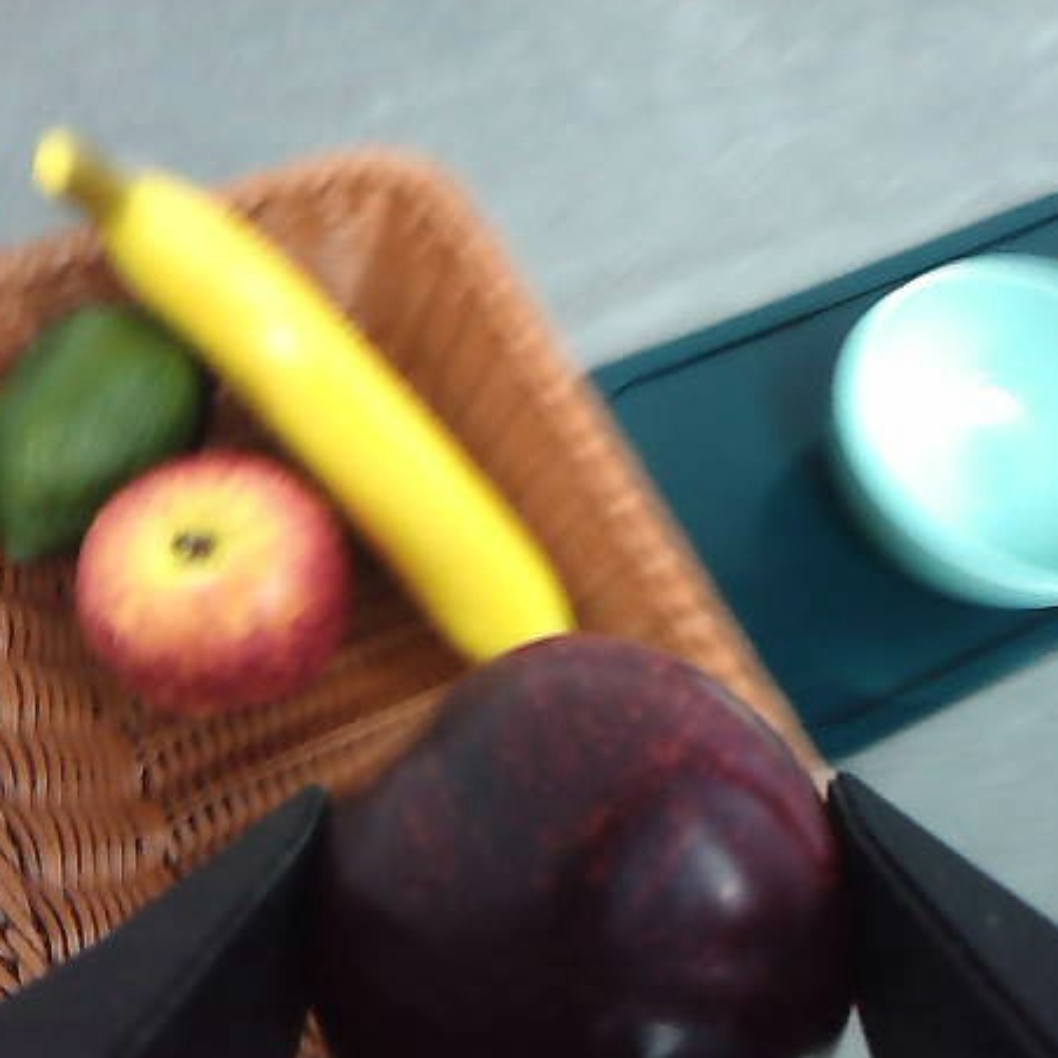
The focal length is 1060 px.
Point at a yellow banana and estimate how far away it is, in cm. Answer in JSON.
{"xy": [321, 392], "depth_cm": 31.0}
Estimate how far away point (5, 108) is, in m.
0.423
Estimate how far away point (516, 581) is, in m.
0.300
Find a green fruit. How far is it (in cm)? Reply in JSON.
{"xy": [78, 417], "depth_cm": 29.7}
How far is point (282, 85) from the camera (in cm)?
44.2
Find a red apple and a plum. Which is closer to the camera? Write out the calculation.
Red apple: at (214, 576), depth ≈ 26.6 cm
Plum: at (586, 885), depth ≈ 8.9 cm
Comparison: 8.9 < 26.6
Answer: plum
